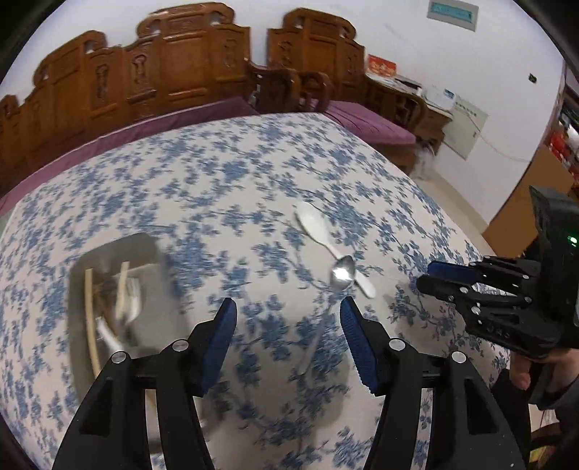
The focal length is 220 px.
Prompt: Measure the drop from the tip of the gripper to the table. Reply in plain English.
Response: I'd estimate 0.09 m.

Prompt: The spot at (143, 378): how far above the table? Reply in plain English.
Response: It's 0.14 m up.

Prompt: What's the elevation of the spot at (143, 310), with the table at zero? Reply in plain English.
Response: It's 0.00 m up.

